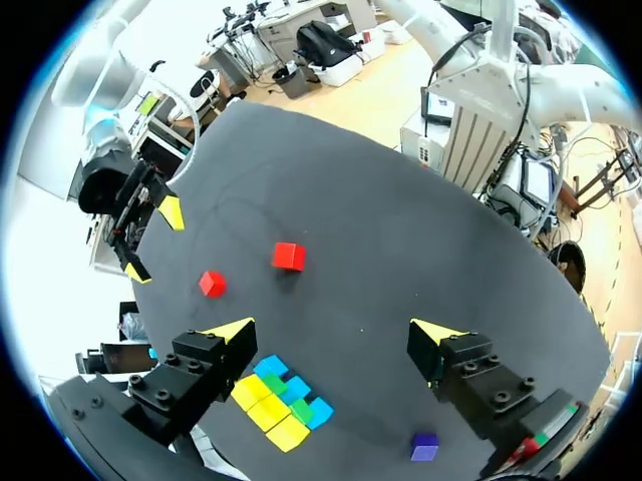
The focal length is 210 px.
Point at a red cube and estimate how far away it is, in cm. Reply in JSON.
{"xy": [288, 256], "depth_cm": 25.7}
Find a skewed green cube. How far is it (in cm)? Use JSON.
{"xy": [299, 408], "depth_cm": 18.9}
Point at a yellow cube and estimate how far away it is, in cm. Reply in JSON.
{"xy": [268, 411], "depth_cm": 16.1}
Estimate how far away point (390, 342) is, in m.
0.224
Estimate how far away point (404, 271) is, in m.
0.240
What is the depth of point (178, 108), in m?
1.224
